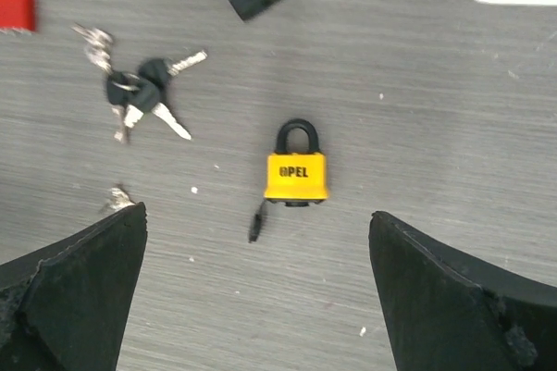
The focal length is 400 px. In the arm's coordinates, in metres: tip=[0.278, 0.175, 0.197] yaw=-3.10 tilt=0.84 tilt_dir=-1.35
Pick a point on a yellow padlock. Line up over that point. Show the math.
Yellow padlock: pixel (295, 189)
Spot straight below the gripper: (298, 180)
Error right in the image ≈ -0.002 m
Error up in the image ≈ -0.007 m
Image right, in the arm's axes = (cos(yaw), sin(yaw)) = (cos(-3.10), sin(-3.10)) = (-0.999, -0.042)
Image up, in the arm's axes = (-sin(yaw), cos(yaw)) = (0.042, -0.999)
Move = error right * image right + error up * image up = -0.002 * (-0.999, -0.042) + (-0.007) * (0.042, -0.999) = (0.002, 0.007) m
Target = tip + move = (0.278, 0.175) + (0.002, 0.007) = (0.280, 0.182) m
Length of the move = sqrt(0.002^2 + 0.007^2) = 0.007 m
Lined up to begin with (within 0.02 m)? 0.007 < 0.02, so yes
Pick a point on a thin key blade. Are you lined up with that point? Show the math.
Thin key blade: pixel (162, 112)
Spot straight below the gripper: (298, 180)
Error right in the image ≈ -0.118 m
Error up in the image ≈ 0.054 m
Image right, in the arm's axes = (cos(yaw), sin(yaw)) = (cos(-3.10), sin(-3.10)) = (-0.999, -0.042)
Image up, in the arm's axes = (-sin(yaw), cos(yaw)) = (0.042, -0.999)
Move = error right * image right + error up * image up = -0.118 * (-0.999, -0.042) + 0.054 * (0.042, -0.999) = (0.120, -0.049) m
Target = tip + move = (0.278, 0.175) + (0.120, -0.049) = (0.398, 0.126) m
Length of the move = sqrt(0.120^2 + (-0.049)^2) = 0.130 m
Lined up (within 0.02 m)? 0.130 >= 0.02, so no
